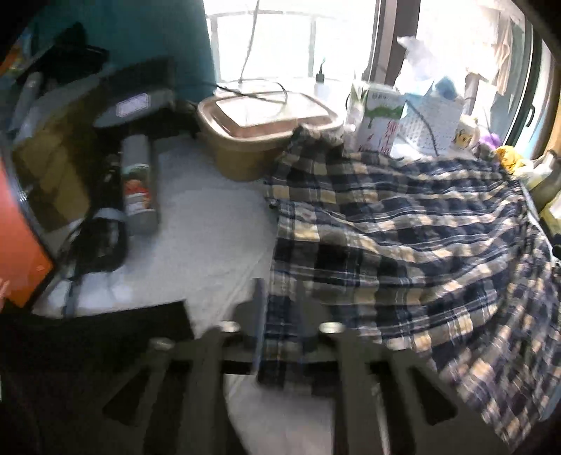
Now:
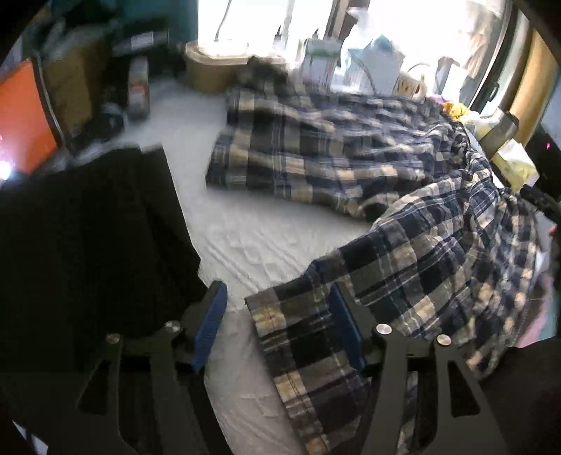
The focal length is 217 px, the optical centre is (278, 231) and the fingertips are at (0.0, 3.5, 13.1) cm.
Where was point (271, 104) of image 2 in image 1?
[341, 229]
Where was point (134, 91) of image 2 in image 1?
[132, 200]
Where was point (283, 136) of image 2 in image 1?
[358, 288]
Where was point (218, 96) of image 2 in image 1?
[250, 183]
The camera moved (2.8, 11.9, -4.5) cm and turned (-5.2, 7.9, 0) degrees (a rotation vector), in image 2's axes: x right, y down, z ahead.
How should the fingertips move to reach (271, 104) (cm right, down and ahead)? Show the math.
Match in image 1: (341, 229)
Lens distortion: too large to triangulate
Estimated depth: about 19.0 cm
Right of the camera: about -0.7 cm
Down from the camera: about -12.7 cm
From the fingertips = (right, down, depth) - fingertips = (-0.7, -12.7, 19.0) - (0.0, 3.5, 13.1) = (-0.7, -16.2, 5.9) cm
Would the fingertips close on that exact spot? no
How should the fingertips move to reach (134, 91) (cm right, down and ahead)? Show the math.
Match in image 1: (132, 200)
Lens distortion: too large to triangulate
Estimated depth: about 17.1 cm
Right of the camera: about -16.9 cm
Down from the camera: about -16.4 cm
From the fingertips = (right, down, depth) - fingertips = (-16.9, -16.4, 17.1) - (0.0, 3.5, 13.1) = (-16.9, -19.9, 4.0) cm
Would the fingertips close on that exact spot? no
